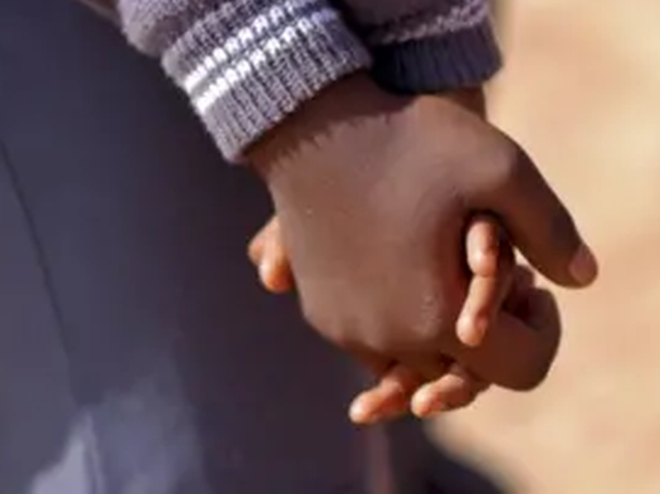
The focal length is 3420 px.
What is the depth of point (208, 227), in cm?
133.1
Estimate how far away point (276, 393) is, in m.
1.339
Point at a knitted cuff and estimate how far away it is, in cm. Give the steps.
Pixel: (261, 57)
Edges: (193, 105), (332, 8)
Span in pixels = √((332 - 193)² + (105 - 8)²) = 169 px
Actual span ≈ 6.0 cm
Distance = focal length × actual span / span in pixels = 3420 × 6.0 / 169 = 121.4 cm
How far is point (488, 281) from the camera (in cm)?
120.7
